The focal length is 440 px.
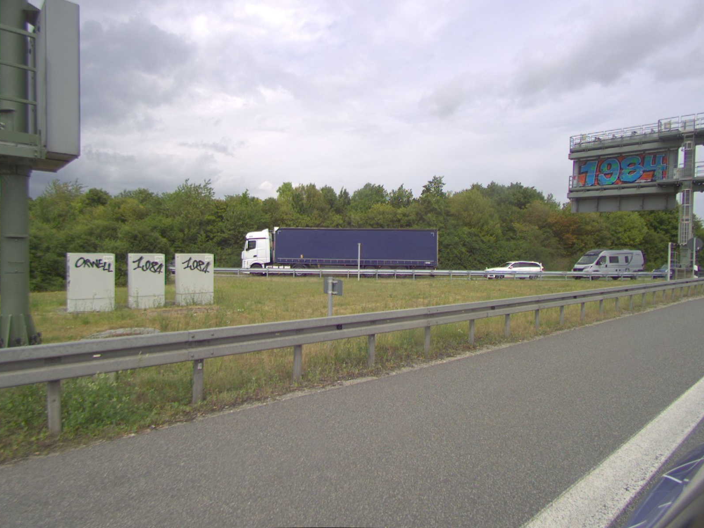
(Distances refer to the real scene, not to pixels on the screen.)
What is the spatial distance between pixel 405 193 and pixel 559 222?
23.0 m

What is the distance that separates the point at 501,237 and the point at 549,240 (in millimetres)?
5736

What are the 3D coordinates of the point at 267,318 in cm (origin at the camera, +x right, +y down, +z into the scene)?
(-229, 142, 1167)

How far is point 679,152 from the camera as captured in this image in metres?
32.9

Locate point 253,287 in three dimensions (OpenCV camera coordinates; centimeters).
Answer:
(-542, 121, 2365)

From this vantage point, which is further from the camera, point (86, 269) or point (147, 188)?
point (147, 188)

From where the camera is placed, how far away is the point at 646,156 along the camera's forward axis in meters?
34.2

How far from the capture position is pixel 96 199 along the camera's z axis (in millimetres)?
60976

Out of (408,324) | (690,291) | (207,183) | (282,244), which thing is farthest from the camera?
(207,183)

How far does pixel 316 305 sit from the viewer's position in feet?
49.2

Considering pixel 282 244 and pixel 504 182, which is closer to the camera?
pixel 282 244

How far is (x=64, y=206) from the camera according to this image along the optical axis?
6063cm

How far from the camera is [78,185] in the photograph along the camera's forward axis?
214ft

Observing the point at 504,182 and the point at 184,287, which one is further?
the point at 504,182

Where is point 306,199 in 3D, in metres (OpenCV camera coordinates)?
(-5.28, -7.09, 49.70)

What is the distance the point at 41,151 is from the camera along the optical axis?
443 cm

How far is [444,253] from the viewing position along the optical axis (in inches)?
1728

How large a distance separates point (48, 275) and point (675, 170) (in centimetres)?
4086

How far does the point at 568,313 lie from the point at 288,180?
56.0 meters

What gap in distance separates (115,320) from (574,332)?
413 inches

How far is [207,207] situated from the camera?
49652mm

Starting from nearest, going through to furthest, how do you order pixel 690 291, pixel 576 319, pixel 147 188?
pixel 576 319 → pixel 690 291 → pixel 147 188

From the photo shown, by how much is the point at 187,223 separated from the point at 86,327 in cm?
3945
